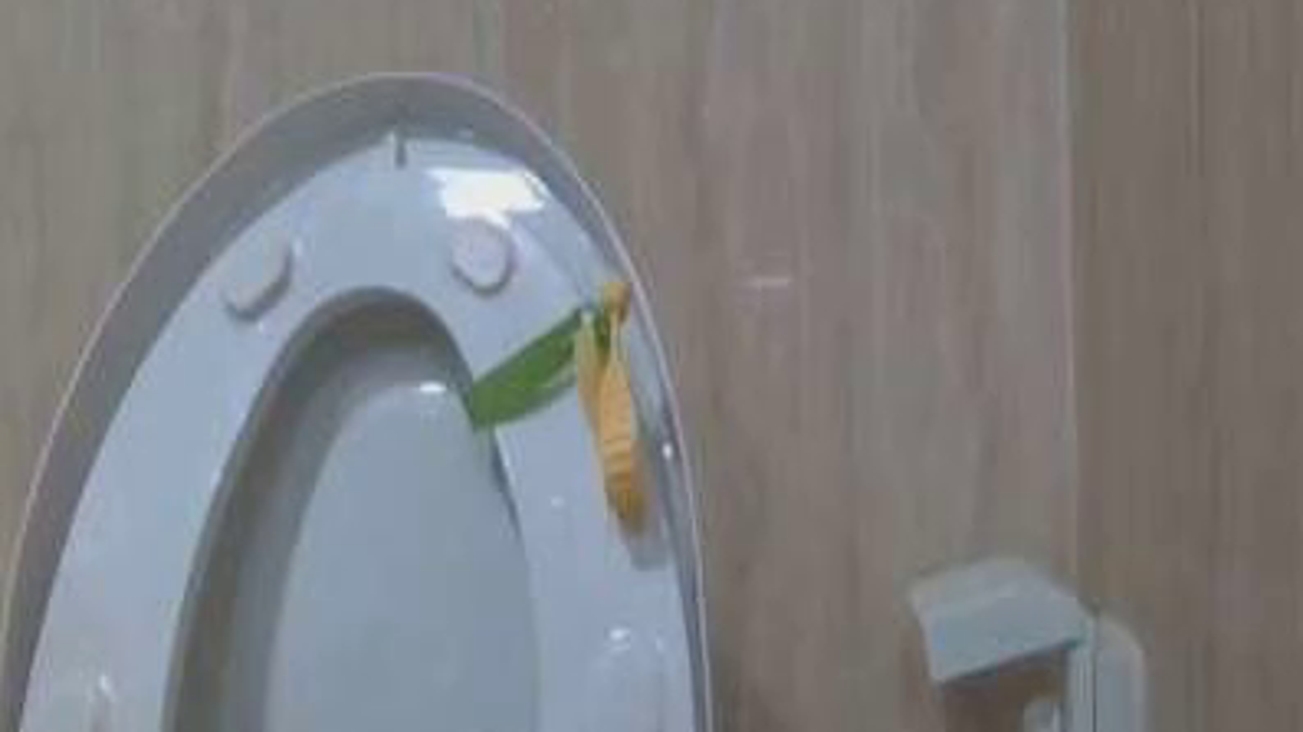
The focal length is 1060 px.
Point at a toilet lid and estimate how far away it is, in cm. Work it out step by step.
Pixel: (300, 589)
Opposite edges: (4, 633), (700, 604)
Size in pixels = √((700 − 4)² + (633 − 604)²) = 697 px
Actual size ≈ 38.1 cm
Distance = focal length × actual size ÷ size in pixels = 1060 × 38.1 ÷ 697 = 57.9 cm
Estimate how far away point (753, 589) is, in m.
0.89
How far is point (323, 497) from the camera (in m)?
0.63
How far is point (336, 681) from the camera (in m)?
0.62
